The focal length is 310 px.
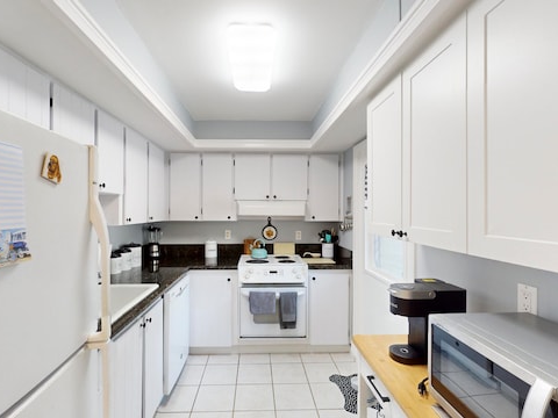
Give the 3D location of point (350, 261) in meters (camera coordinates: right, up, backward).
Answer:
(0.77, -0.58, -3.45)

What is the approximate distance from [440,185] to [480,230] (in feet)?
0.87

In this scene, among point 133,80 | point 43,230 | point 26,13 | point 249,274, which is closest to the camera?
point 43,230

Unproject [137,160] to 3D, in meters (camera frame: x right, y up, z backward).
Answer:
(-1.23, 0.42, -2.64)

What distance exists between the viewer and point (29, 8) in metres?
0.99

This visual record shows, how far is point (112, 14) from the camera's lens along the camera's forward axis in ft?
4.73

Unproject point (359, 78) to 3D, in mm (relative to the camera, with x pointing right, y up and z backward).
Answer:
(448, 735, -1776)

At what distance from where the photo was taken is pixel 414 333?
1.44 m

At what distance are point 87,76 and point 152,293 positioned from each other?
1.39 meters

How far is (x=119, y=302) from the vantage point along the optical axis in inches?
82.1

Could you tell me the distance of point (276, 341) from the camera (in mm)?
3238

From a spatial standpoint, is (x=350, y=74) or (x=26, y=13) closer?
(x=26, y=13)

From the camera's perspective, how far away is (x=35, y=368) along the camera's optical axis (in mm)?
731

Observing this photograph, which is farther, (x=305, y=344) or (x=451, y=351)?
(x=305, y=344)

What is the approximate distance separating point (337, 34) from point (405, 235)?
125 centimetres

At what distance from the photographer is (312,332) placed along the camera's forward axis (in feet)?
10.8

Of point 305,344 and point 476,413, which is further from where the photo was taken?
point 305,344

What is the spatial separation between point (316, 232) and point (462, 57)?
2968mm

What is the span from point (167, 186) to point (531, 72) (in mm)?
3304

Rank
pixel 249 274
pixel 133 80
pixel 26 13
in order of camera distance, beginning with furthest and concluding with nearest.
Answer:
pixel 249 274
pixel 133 80
pixel 26 13

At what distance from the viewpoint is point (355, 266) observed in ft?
10.7

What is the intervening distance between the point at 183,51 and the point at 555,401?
7.54 ft

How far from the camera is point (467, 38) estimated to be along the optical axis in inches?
41.2
